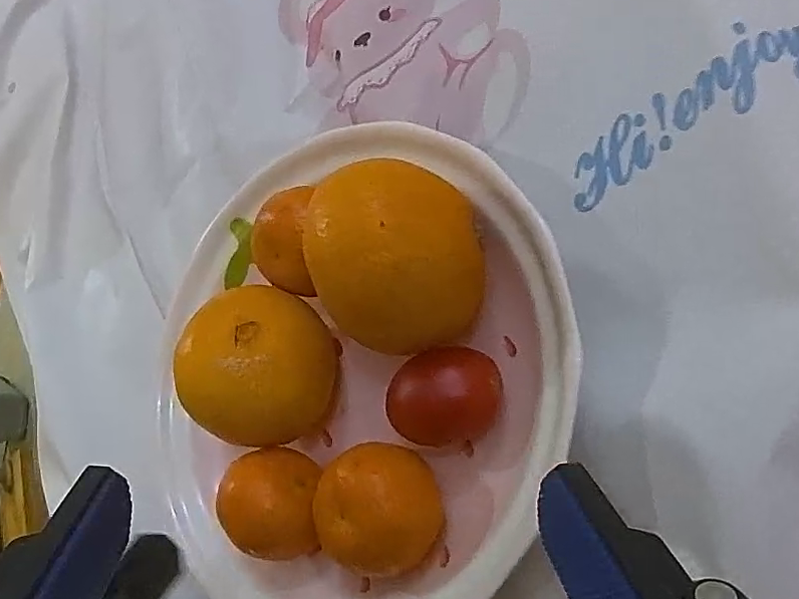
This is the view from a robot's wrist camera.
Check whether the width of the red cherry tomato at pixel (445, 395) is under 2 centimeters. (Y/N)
N

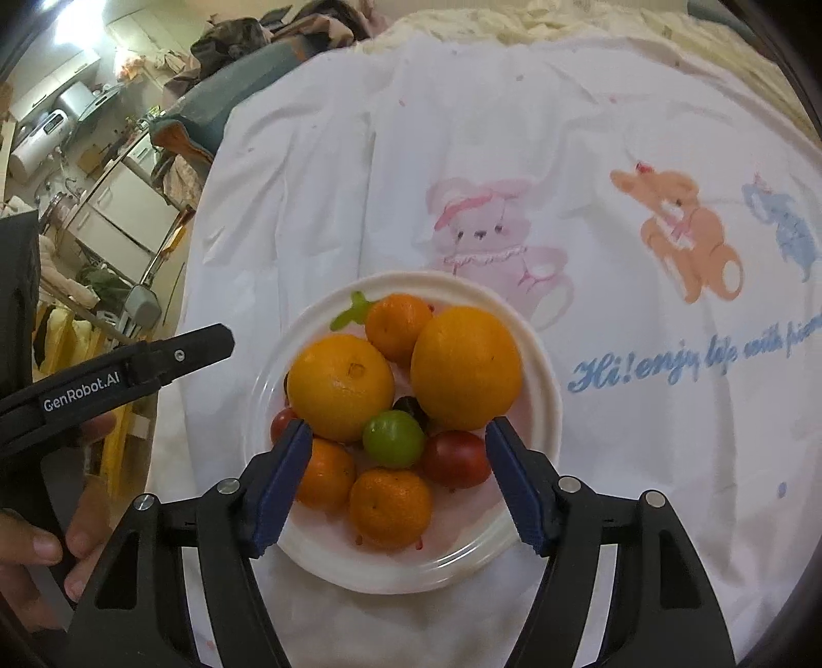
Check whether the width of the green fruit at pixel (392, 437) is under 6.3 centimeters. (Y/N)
Y

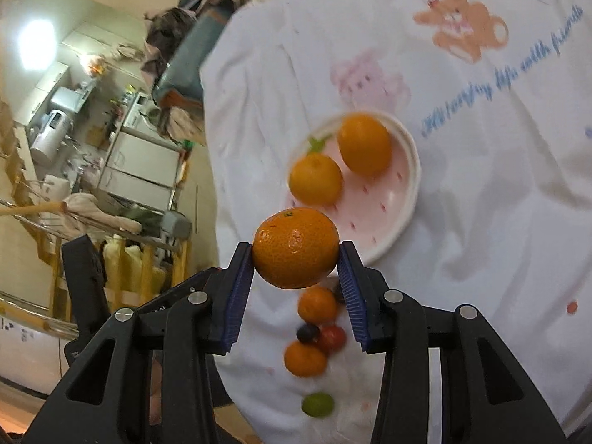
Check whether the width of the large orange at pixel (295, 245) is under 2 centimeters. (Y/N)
N

